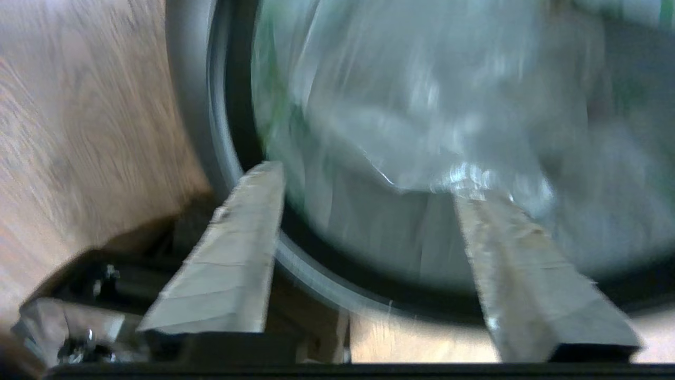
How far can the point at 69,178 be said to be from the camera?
2.076 feet

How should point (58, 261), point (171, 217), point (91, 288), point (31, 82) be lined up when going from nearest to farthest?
point (91, 288)
point (31, 82)
point (171, 217)
point (58, 261)

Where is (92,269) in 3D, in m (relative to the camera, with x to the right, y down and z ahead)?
(-0.312, 0.098, 0.429)

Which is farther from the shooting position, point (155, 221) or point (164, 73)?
point (155, 221)

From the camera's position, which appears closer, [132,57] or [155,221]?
[132,57]

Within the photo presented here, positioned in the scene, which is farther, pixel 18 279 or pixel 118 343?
pixel 18 279

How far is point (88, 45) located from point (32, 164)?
1.041 feet

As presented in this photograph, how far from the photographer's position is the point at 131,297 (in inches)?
15.99

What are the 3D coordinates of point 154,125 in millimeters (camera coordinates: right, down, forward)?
(-284, -102, 524)

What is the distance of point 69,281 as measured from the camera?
0.41 m

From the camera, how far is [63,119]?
0.55 meters

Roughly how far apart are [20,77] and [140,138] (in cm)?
18.1

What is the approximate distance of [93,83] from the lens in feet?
1.62

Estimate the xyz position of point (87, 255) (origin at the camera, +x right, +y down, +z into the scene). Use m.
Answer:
(-0.330, 0.083, 0.445)

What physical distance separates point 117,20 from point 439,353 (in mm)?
939

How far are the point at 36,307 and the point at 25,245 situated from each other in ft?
1.82

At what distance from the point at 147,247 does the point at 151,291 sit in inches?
4.30

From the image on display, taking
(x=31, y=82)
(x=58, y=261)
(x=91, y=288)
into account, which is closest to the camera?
(x=91, y=288)

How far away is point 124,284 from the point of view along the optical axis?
0.41 metres

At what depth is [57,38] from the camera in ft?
1.50

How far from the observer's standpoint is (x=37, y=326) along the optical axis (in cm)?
43.7

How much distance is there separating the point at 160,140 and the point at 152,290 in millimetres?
247

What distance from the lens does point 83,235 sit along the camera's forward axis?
739 mm
